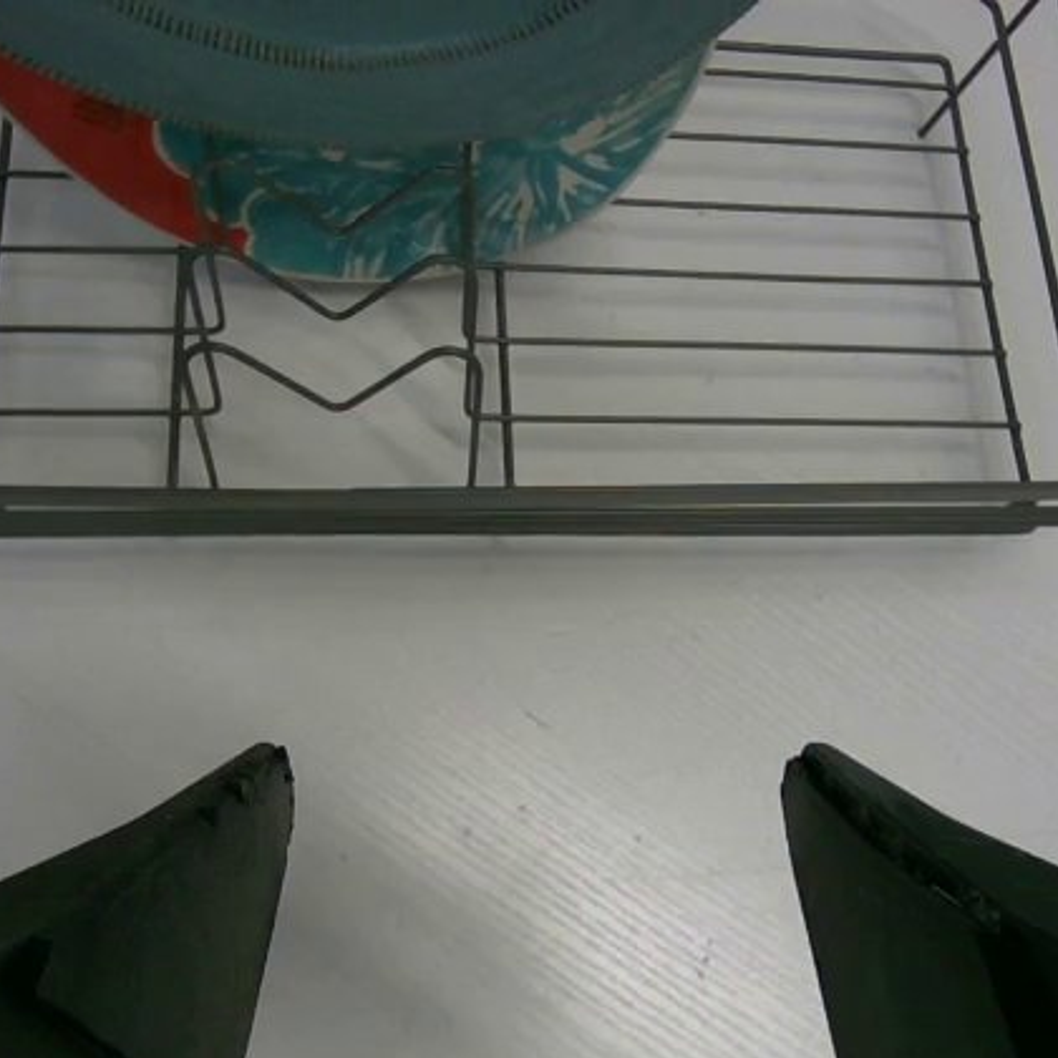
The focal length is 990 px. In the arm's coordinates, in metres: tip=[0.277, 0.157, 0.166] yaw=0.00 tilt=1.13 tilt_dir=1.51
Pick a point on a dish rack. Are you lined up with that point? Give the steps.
Dish rack: pixel (819, 353)
Going straight down, the gripper lands at: (472, 839)
Gap right in the picture: about 0.131 m
Gap up in the picture: about 0.182 m
Picture right, in the arm's axes = (cos(yaw), sin(yaw)) = (cos(0.00), sin(0.00)) = (1.000, 0.000)
Picture up, in the arm's axes = (-sin(yaw), cos(yaw)) = (0.000, 1.000)
Move = gap right * picture right + gap up * picture up = 0.131 * (1.000, 0.000) + 0.182 * (0.000, 1.000) = (0.131, 0.182) m
New position = tip + move = (0.277, 0.157) + (0.131, 0.182) = (0.408, 0.339) m
Distance to move = sqrt(0.131^2 + 0.182^2) = 0.224 m
Lined up (within 0.02 m)? 0.224 >= 0.02, so no
